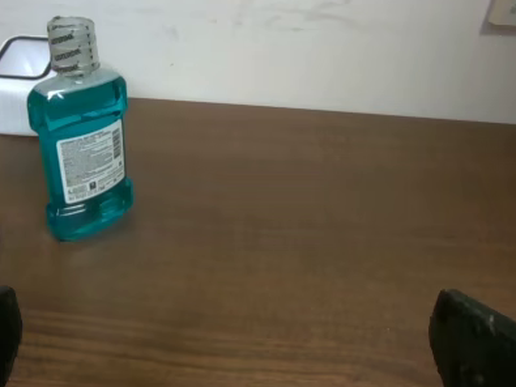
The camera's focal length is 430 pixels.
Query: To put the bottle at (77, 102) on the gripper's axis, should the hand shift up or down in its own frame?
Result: Down.
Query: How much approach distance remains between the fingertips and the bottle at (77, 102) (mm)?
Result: 220 millimetres.
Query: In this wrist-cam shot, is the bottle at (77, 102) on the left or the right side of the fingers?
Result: Left.
